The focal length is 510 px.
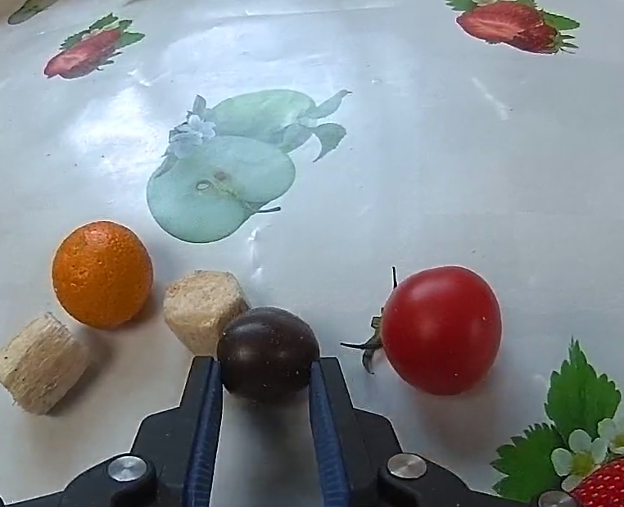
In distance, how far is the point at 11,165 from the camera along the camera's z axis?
23.0 centimetres

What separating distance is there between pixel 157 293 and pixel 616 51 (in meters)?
0.258

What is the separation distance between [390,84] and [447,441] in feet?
0.521

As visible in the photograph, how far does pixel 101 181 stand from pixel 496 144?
169mm

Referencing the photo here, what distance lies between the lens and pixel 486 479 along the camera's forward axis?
11.7cm

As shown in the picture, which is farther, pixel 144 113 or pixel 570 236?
pixel 144 113

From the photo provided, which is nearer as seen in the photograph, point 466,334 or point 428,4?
point 466,334

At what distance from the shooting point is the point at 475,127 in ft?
0.646

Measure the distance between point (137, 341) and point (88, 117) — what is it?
0.147 metres

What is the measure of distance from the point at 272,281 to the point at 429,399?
6.4cm

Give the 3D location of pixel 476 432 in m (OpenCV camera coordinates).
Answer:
(0.045, 0.048, 0.126)

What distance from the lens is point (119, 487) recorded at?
0.073m

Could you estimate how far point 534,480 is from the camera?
0.114 meters

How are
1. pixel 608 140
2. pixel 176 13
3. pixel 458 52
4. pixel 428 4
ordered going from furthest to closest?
pixel 176 13
pixel 428 4
pixel 458 52
pixel 608 140

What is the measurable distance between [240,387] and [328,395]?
0.026m

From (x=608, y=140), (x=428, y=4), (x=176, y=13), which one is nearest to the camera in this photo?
(x=608, y=140)

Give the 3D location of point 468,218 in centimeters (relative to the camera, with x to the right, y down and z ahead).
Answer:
(5.5, -1.2, 16.9)

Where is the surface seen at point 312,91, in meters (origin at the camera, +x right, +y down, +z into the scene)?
(0.001, -0.075, 0.225)

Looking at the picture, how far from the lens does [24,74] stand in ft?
0.977

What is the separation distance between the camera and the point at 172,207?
0.629ft

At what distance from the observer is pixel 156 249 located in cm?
18.0

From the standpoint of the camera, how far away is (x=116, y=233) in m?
0.153
